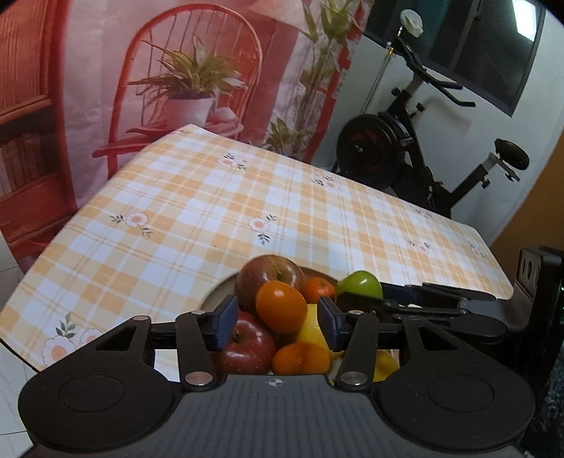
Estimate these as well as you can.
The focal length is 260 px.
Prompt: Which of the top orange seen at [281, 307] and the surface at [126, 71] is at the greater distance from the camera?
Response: Looks like the surface at [126, 71].

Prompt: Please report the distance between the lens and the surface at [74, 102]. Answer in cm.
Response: I'd estimate 34.4 centimetres.

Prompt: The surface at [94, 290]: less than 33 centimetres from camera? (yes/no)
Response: yes

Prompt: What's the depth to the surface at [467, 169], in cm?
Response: About 118.8 centimetres from the camera.

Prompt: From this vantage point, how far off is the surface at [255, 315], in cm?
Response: Looks like 19.4 centimetres.

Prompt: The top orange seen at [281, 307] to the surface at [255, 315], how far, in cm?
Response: Best guess: 2.6 centimetres.

